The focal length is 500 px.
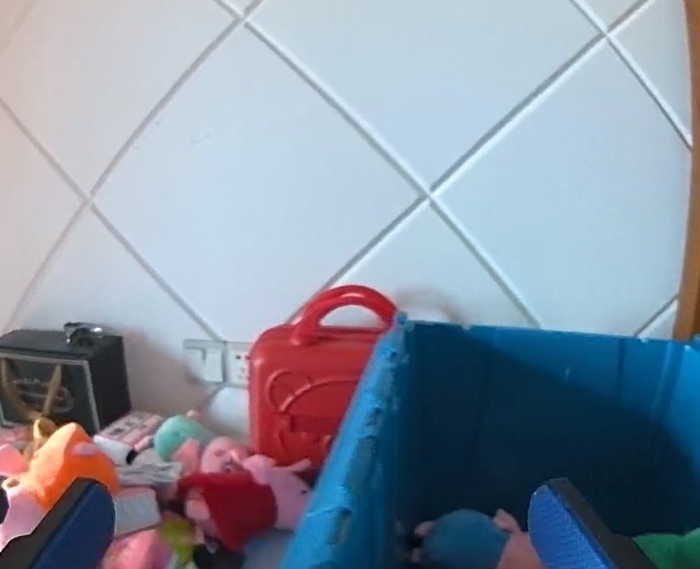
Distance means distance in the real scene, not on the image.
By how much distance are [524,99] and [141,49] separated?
0.64 meters

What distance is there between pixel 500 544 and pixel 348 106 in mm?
641

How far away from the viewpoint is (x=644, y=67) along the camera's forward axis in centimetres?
67.8

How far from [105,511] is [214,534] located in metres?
0.51

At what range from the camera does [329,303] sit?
691 millimetres

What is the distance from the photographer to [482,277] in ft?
2.56

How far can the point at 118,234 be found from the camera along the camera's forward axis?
82.8cm

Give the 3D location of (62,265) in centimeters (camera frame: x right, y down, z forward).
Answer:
(-54.4, -4.7, 85.1)

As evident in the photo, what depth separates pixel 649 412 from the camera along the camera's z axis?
546 millimetres

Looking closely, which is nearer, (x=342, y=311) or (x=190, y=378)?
(x=342, y=311)

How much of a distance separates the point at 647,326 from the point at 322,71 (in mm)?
682

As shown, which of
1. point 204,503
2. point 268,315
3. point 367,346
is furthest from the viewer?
point 268,315

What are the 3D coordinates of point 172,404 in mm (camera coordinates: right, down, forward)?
(-331, 221, 884)

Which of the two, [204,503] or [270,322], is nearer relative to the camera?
[204,503]

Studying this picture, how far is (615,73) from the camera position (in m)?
0.69

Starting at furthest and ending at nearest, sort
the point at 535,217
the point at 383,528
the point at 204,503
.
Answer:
the point at 535,217
the point at 204,503
the point at 383,528

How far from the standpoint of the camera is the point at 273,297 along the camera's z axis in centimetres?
82.2

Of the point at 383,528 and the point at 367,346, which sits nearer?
the point at 383,528

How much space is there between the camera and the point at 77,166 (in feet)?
2.65

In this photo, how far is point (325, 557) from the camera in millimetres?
194

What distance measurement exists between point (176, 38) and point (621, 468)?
36.86 inches

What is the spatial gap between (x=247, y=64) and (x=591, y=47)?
554mm

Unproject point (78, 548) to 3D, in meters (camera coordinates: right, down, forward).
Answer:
(-0.057, 0.055, 0.084)
